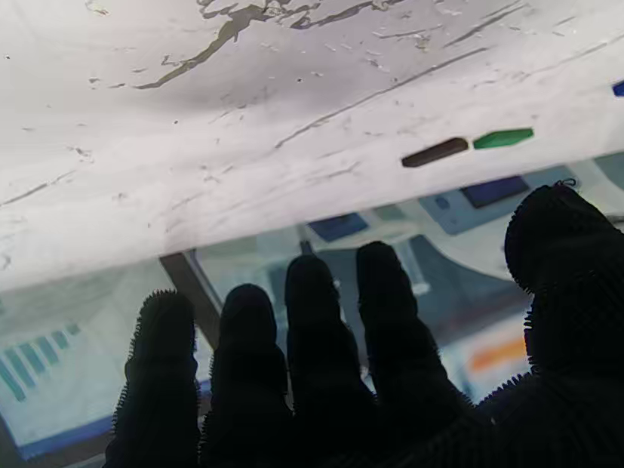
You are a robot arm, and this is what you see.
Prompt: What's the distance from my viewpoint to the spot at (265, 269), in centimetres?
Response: 68.4cm

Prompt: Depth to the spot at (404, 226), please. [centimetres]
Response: 72.0cm

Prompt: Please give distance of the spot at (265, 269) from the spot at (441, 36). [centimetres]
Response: 58.2cm

